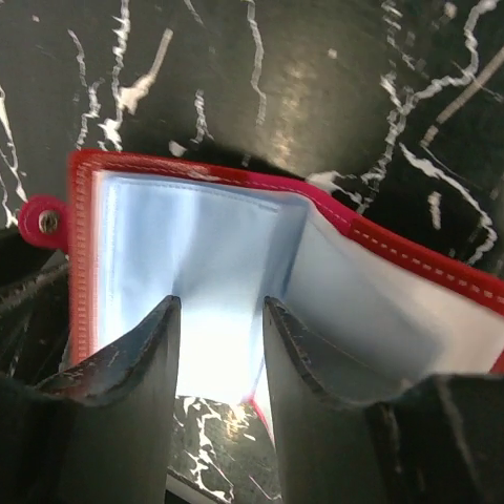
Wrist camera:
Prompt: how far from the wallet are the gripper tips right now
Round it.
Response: Close to 3 cm.

